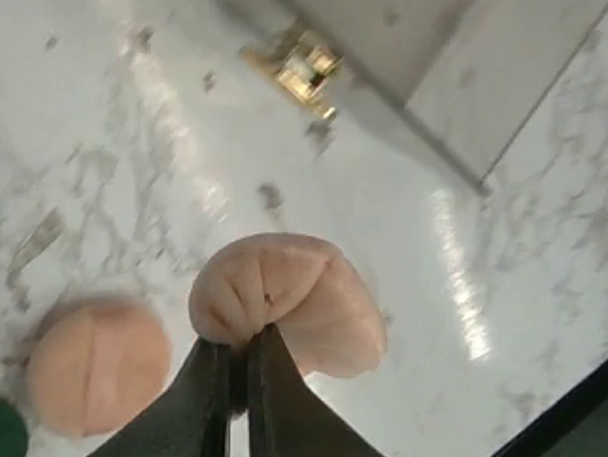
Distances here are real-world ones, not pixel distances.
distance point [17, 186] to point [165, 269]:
7.0 cm
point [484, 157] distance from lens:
37.1 cm
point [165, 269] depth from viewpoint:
29.6 cm
